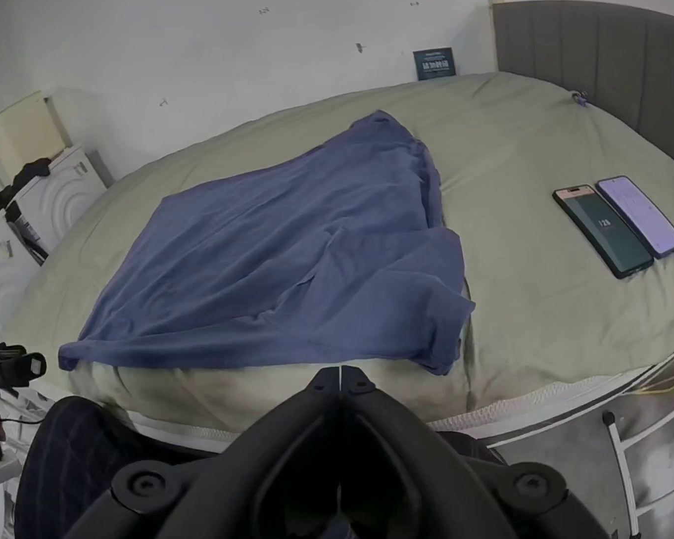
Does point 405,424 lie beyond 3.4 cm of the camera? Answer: yep
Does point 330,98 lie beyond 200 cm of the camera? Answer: nope
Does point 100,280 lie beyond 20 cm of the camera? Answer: yep
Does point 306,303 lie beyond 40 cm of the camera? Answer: nope
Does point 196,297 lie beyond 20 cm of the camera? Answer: yep
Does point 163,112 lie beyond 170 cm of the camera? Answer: nope
